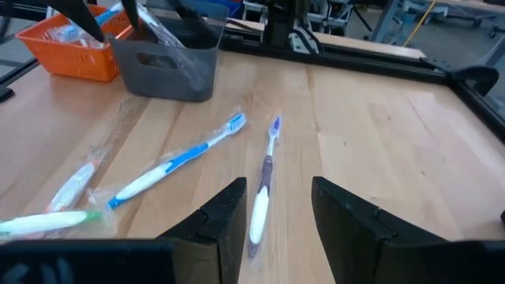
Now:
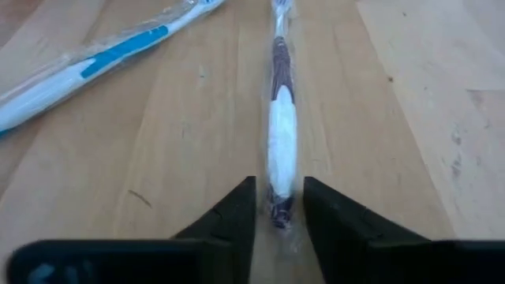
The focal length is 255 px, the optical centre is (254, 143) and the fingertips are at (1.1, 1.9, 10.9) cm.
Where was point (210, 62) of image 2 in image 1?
[229, 166]
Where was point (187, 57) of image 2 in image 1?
[218, 163]
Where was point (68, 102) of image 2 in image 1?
[157, 185]
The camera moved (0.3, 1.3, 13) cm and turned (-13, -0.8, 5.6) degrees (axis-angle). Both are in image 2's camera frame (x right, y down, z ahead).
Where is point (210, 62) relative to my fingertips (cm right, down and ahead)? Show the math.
Same point in image 1: (229, 166)
Lens distortion: small
With the camera's turn undone = (229, 166) rotated by (13, 0.8, -5.6) degrees = (232, 110)
Shift in y = 110 - 62 = 48 px
Pixels from centre = 110 - 143 = -33 px
Depth = (focal length · move down - pixels from centre · move ahead) / shift = (255 · 1.3 - (-33) · 13) / 48 = (331.5 - (-429)) / 48 = 760.5 / 48 = 15.8 cm
Right of the camera = (x - centre x) · depth / focal length = (210 - 254) · 15.8 / 255 = -2.7 cm
Down from the camera = (y - centre y) · depth / focal length = (62 - 143) · 15.8 / 255 = -5.0 cm
Offset = (right, down, depth) - fingertips = (-2.7, -5.0, 15.8) - (1.1, 1.9, 10.9) = (-3.8, -6.9, 4.9) cm
Between the fingers? no
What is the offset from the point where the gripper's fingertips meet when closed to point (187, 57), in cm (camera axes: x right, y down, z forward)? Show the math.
Same point in image 1: (218, 163)
Lens distortion: small
With the camera's turn undone = (218, 163) rotated by (13, 0.8, -5.6) degrees = (221, 108)
Shift in y = 108 - 57 = 51 px
Pixels from centre = 108 - 143 = -35 px
Depth = (focal length · move down - pixels from centre · move ahead) / shift = (255 · 1.3 - (-35) · 13) / 51 = (331.5 - (-455)) / 51 = 786.5 / 51 = 15.4 cm
Right of the camera = (x - centre x) · depth / focal length = (187 - 254) · 15.4 / 255 = -4.0 cm
Down from the camera = (y - centre y) · depth / focal length = (57 - 143) · 15.4 / 255 = -5.2 cm
Offset = (right, down, depth) - fingertips = (-4.0, -5.2, 15.4) - (1.1, 1.9, 10.9) = (-5.1, -7.1, 4.5) cm
Between the fingers? no
